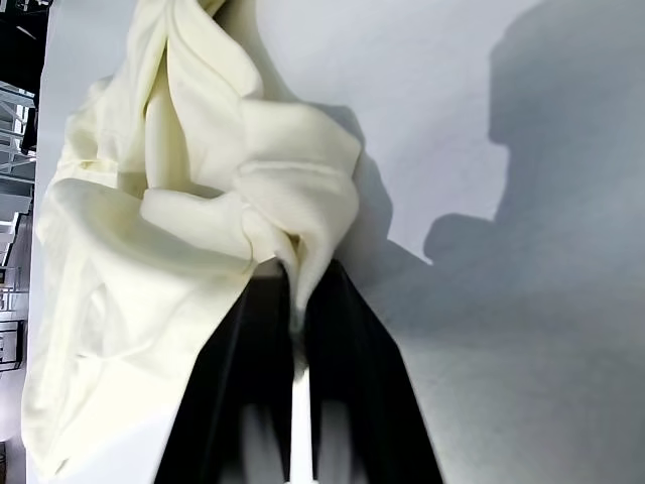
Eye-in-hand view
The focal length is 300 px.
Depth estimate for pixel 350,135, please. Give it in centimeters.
The z-distance from the camera to pixel 350,135 is 9.2 centimeters.

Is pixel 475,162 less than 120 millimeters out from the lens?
yes

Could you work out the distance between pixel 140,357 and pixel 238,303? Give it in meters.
Measured in 3D, the distance from pixel 140,357 to pixel 238,303 is 0.098 meters.

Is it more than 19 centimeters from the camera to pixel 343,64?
no

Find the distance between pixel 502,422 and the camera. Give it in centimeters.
From where the picture was taken, pixel 502,422 is about 6.9 centimeters away.

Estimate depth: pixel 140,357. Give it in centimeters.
Pixel 140,357 sits 13.6 centimeters from the camera.

